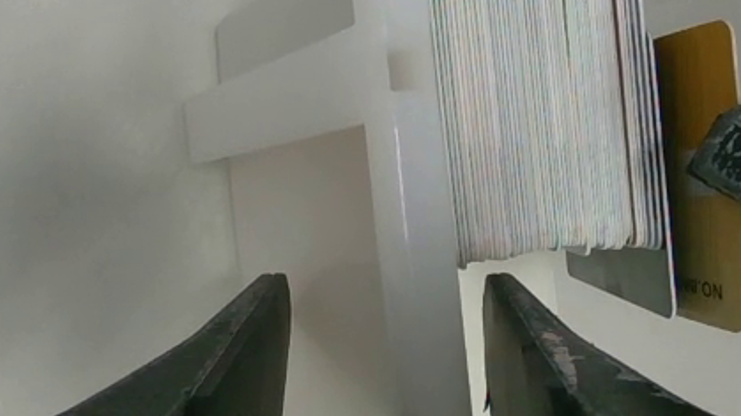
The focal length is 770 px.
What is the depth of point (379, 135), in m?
0.109
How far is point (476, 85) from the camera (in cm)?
12.1
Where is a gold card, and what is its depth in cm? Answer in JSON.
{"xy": [694, 52], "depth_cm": 14.1}
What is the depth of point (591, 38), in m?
0.137
